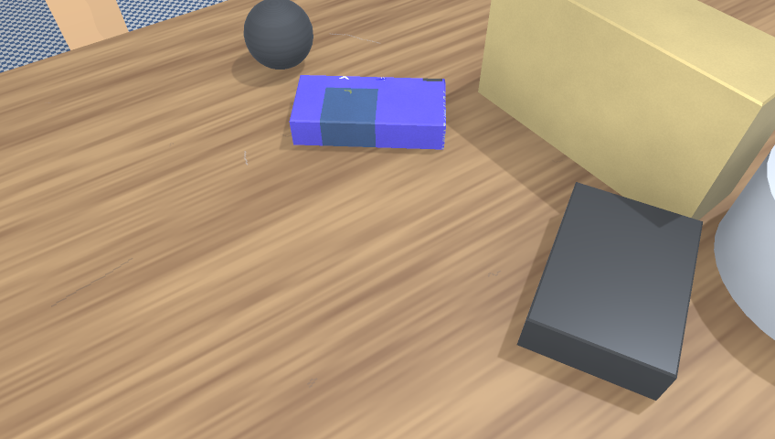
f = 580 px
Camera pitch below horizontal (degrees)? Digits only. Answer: 51
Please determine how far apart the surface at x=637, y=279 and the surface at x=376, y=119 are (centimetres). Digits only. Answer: 14.4
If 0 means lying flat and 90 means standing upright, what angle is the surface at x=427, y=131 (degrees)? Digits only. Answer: 90
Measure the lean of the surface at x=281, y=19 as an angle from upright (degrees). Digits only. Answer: 54
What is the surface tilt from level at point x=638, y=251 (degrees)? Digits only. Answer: 0
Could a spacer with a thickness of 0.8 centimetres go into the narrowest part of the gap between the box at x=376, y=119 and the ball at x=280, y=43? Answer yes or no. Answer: yes
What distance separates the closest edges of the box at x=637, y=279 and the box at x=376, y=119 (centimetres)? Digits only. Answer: 7.0
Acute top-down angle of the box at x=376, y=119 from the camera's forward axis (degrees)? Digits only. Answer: 87
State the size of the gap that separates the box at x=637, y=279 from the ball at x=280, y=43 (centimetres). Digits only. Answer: 17.0
